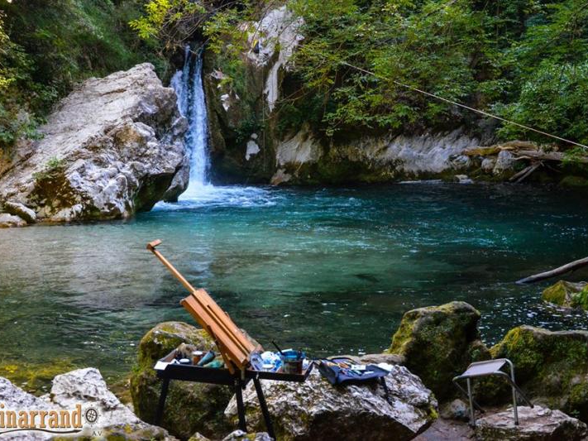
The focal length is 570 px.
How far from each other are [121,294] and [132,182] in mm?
7443

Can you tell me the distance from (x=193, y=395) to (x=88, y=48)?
57.1ft

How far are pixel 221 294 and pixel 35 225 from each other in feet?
24.0

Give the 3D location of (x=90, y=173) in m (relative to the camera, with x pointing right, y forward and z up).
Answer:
(-4.89, 13.94, 1.13)

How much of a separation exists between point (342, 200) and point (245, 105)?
22.2 feet

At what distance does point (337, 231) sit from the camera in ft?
40.2

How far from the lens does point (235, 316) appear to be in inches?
264

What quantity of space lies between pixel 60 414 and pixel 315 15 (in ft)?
20.4

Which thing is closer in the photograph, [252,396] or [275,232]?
[252,396]

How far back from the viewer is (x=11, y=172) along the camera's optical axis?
1434 centimetres

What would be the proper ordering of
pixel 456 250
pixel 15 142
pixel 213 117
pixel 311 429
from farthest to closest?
pixel 213 117
pixel 15 142
pixel 456 250
pixel 311 429

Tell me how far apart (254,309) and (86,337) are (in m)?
1.92

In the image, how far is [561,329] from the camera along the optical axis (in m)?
6.11

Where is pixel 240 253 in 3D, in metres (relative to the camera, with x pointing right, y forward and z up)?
(-0.94, 10.09, -0.58)

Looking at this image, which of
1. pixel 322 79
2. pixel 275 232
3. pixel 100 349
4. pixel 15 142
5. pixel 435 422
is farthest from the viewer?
pixel 15 142

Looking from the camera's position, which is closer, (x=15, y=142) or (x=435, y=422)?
(x=435, y=422)

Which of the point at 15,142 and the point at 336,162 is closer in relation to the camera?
the point at 15,142

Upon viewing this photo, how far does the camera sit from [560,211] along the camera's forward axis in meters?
14.3

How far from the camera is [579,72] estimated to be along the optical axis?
1072cm

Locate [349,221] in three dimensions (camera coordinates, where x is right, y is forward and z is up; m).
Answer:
(1.31, 13.57, -0.02)

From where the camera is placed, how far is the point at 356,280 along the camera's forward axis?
8175mm

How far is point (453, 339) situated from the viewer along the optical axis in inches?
188

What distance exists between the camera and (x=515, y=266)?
29.1 feet
